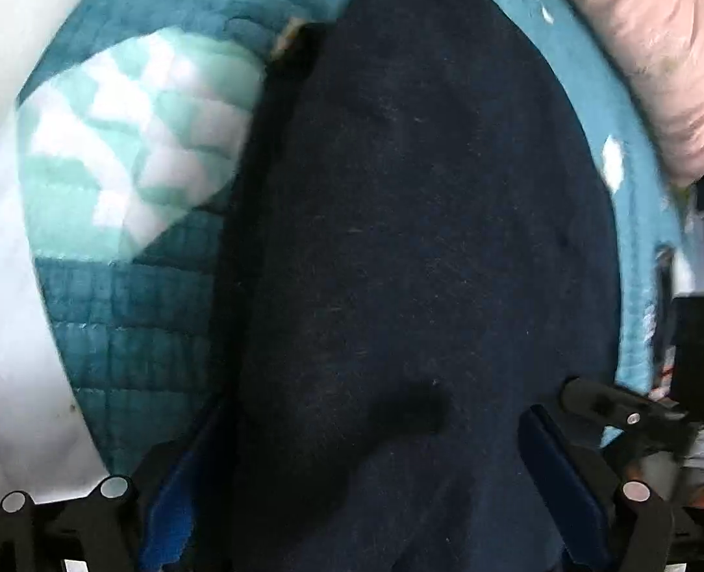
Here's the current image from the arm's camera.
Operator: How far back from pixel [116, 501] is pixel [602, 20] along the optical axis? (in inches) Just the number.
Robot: 11.0
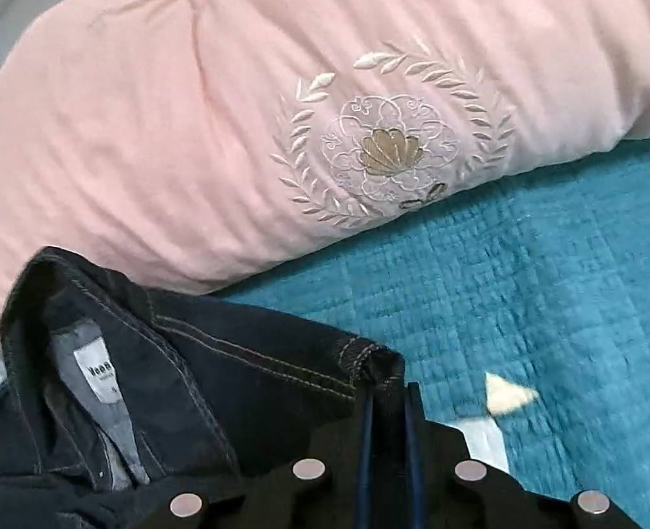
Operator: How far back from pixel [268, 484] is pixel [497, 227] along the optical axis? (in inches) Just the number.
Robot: 7.1
